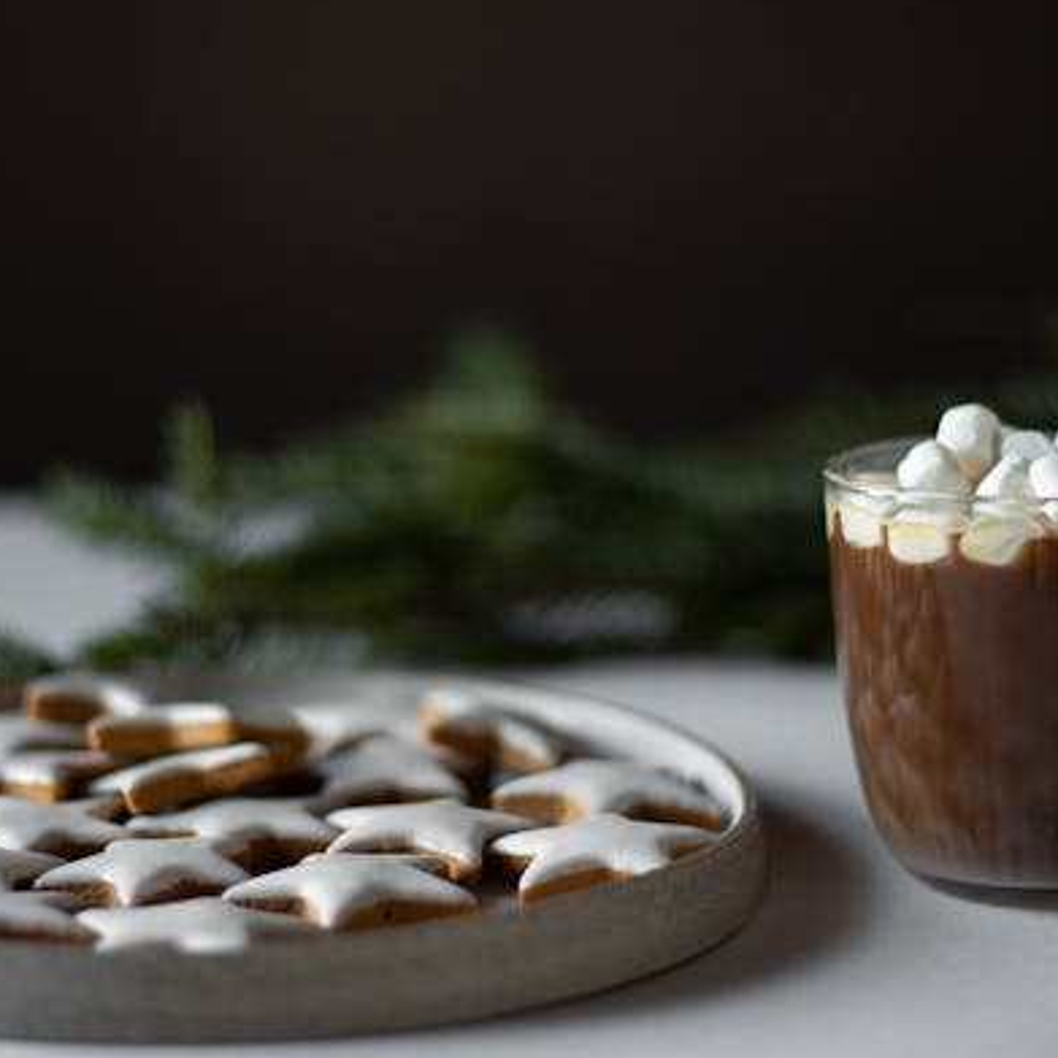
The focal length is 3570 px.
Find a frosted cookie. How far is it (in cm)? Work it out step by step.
Pixel: (358, 891)
Edge pixels: (228, 891), (477, 899)
Size in pixels = sqrt((477 - 228)^2 + (899 - 891)^2) = 249 px
Real size: about 4.7 cm
Distance = focal length * real size / size in pixels = 3570 * 4.7 / 249 = 67.4 cm
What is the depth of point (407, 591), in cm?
95.9
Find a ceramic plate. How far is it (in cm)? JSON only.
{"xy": [179, 980], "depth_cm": 64.8}
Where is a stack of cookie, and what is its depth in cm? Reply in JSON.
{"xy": [217, 821], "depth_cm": 73.5}
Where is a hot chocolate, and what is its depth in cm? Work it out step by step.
Pixel: (1032, 648)
Edge pixels: (1032, 886), (1037, 437)
Size in pixels = sqrt((1037 - 1032)^2 + (886 - 437)^2) = 449 px
Real size: about 8.9 cm
Distance = focal length * real size / size in pixels = 3570 * 8.9 / 449 = 70.8 cm
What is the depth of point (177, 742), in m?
0.79
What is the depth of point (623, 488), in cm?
97.0
